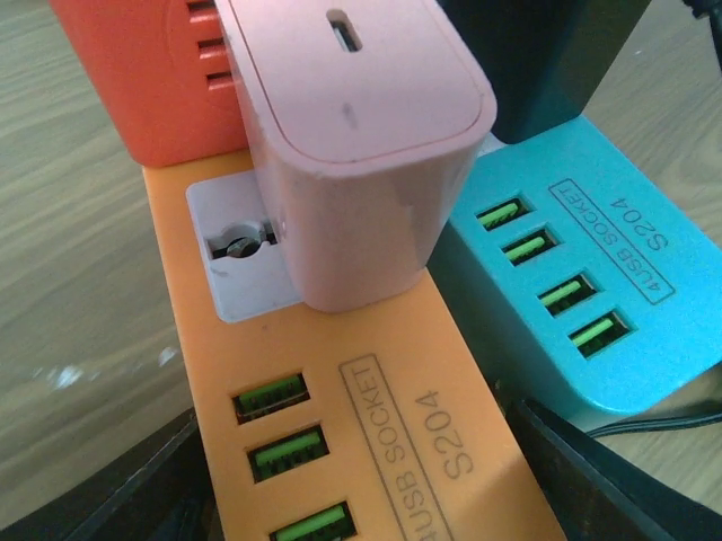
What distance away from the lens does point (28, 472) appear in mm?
97

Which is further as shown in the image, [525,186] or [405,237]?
[525,186]

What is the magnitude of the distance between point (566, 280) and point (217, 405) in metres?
0.069

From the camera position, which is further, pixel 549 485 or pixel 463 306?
pixel 463 306

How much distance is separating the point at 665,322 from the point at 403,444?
5.5 cm

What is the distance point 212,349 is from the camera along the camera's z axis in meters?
0.077

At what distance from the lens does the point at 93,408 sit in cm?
10.4

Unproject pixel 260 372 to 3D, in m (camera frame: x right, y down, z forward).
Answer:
(-0.017, 0.017, 0.075)

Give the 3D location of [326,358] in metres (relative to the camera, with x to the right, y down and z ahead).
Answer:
(-0.006, 0.015, 0.077)

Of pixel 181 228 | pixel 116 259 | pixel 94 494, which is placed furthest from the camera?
pixel 116 259

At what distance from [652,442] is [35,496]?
14.1cm

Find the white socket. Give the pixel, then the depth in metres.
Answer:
(231,254), 0.086 metres

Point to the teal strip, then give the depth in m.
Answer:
(587, 283), 0.087 m

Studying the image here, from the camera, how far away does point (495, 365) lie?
96mm

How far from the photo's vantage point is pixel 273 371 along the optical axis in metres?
0.076

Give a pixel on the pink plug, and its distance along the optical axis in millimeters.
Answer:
(361, 148), 47 millimeters

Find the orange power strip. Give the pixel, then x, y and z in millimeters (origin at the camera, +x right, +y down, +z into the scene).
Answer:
(372, 452), at (2, 29, 71)

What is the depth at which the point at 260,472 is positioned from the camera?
0.071 m

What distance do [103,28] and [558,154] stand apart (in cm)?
9.2

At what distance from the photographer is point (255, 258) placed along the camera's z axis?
0.084m

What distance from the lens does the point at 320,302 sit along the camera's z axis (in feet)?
0.253
